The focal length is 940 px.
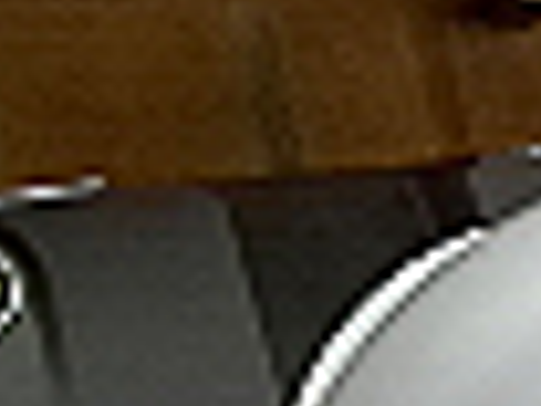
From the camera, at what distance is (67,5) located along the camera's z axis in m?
0.891

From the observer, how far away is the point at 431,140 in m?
1.063

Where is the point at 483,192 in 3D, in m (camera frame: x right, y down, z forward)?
(0.142, -0.005, 0.681)

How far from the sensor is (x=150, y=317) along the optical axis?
0.534m

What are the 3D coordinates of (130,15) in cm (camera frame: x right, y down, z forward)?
(-13.7, -17.9, 92.1)

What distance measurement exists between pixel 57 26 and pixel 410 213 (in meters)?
0.389

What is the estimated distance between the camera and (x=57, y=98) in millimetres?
858

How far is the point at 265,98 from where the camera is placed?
0.972m

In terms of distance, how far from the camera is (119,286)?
20.99 inches

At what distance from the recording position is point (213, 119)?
93.5cm

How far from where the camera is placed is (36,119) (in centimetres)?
84.2

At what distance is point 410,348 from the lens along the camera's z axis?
0.468 feet

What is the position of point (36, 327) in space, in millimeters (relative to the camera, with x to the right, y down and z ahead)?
(-127, 68, 500)
